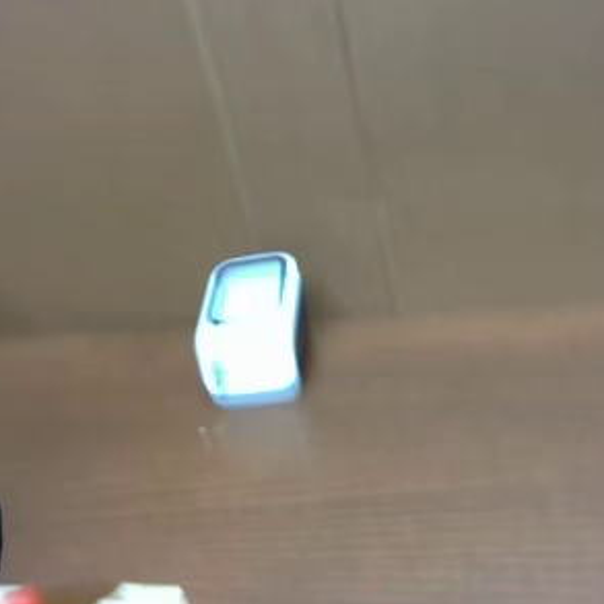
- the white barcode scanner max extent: 5.8 inches
